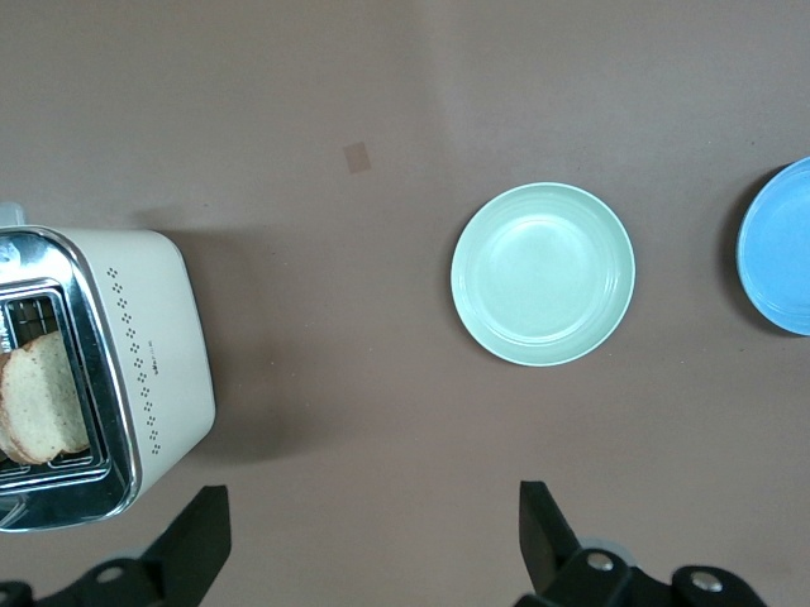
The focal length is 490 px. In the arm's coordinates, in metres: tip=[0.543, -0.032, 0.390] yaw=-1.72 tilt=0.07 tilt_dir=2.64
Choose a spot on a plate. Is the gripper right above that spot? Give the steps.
Plate: at (544, 262)
Going straight down, the gripper lands at: (408, 310)
Gap right in the picture ≈ 0.152 m
Gap up in the picture ≈ 0.052 m
Picture right, in the arm's axes = (cos(yaw), sin(yaw)) = (cos(-1.72), sin(-1.72)) = (-0.149, -0.989)
Picture up, in the arm's axes = (-sin(yaw), cos(yaw)) = (0.989, -0.149)
Move = gap right · picture right + gap up · picture up = 0.152 · (-0.149, -0.989) + 0.052 · (0.989, -0.149) = (0.029, -0.158) m
Goal = tip + move = (0.543, -0.032) + (0.029, -0.158) = (0.572, -0.190) m
Distance to move = √(0.029² + (-0.158)²) = 0.161 m
Lined up (within 0.02 m)? 0.161 ≥ 0.02, so no
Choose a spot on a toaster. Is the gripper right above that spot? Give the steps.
Toaster: at (110, 290)
Going straight down, the gripper lands at: (408, 310)
Gap right in the picture ≈ -0.240 m
Gap up in the picture ≈ 0.045 m
Picture right, in the arm's axes = (cos(yaw), sin(yaw)) = (cos(-1.72), sin(-1.72)) = (-0.149, -0.989)
Picture up, in the arm's axes = (-sin(yaw), cos(yaw)) = (0.989, -0.149)
Move = gap right · picture right + gap up · picture up = -0.240 · (-0.149, -0.989) + 0.045 · (0.989, -0.149) = (0.080, 0.231) m
Goal = tip + move = (0.543, -0.032) + (0.080, 0.231) = (0.623, 0.199) m
Distance to move = √(0.080² + 0.231²) = 0.244 m
Lined up (within 0.02 m)? 0.244 ≥ 0.02, so no
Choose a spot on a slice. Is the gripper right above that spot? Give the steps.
Slice: at (41, 410)
Going straight down, the gripper lands at: (408, 310)
Gap right in the picture ≈ -0.287 m
Gap up in the picture ≈ -0.047 m
Picture right, in the arm's axes = (cos(yaw), sin(yaw)) = (cos(-1.72), sin(-1.72)) = (-0.149, -0.989)
Picture up, in the arm's axes = (-sin(yaw), cos(yaw)) = (0.989, -0.149)
Move = gap right · picture right + gap up · picture up = -0.287 · (-0.149, -0.989) + (-0.047) · (0.989, -0.149) = (-0.004, 0.291) m
Goal = tip + move = (0.543, -0.032) + (-0.004, 0.291) = (0.539, 0.259) m
Distance to move = √((-0.004)² + 0.291²) = 0.291 m
Lined up (within 0.02 m)? 0.291 ≥ 0.02, so no
